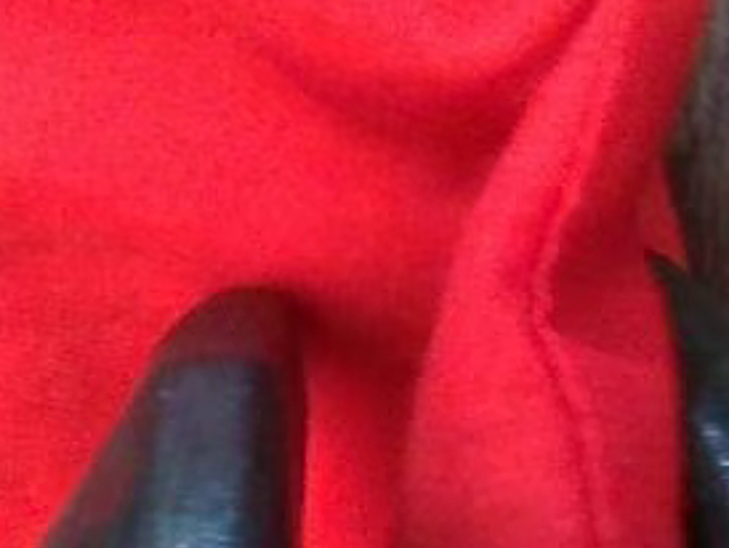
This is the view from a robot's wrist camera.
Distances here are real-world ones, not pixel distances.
the spot at column 456, row 405 to the spot at column 139, row 317 straight line = 5cm
estimated depth of the spot at column 618, row 392 = 6cm
lens-to-spot at column 139, row 317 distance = 10cm
straight-line distance the spot at column 256, row 379 to the spot at column 325, row 17 = 3cm
the spot at column 560, row 323 to the spot at column 192, row 203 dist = 5cm
the spot at column 192, row 203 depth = 10cm
the spot at column 456, row 405 camera depth = 6cm
the spot at column 325, row 17 range from camera = 8cm
